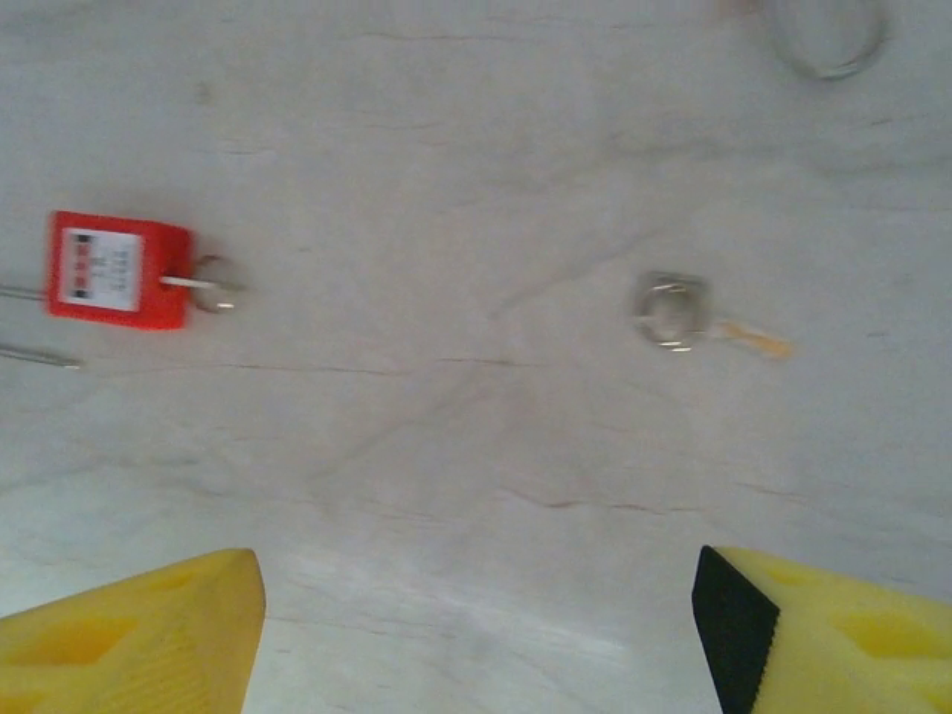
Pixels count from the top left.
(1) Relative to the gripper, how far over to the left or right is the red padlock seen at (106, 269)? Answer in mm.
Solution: left by 132 mm
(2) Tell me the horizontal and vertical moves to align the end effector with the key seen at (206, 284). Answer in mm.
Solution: left by 94 mm; up by 6 mm
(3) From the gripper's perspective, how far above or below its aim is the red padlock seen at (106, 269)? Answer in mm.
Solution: up by 9 mm
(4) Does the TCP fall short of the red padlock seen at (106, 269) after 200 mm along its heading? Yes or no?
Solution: no
